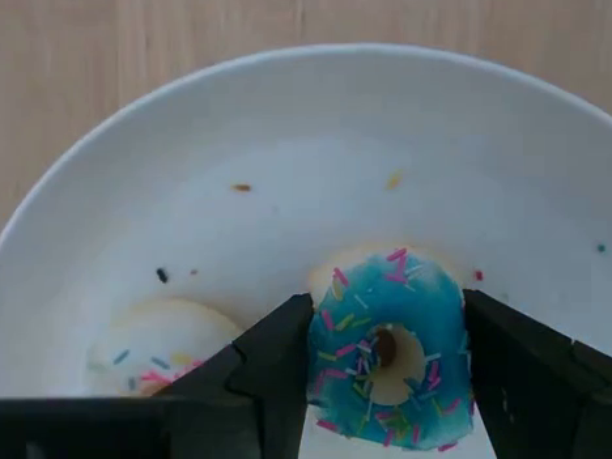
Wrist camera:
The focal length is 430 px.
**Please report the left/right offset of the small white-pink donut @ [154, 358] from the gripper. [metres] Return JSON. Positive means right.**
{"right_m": -0.053}

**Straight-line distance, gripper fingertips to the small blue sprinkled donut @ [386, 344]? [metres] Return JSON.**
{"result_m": 0.018}

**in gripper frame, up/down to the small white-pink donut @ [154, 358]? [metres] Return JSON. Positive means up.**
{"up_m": -0.005}

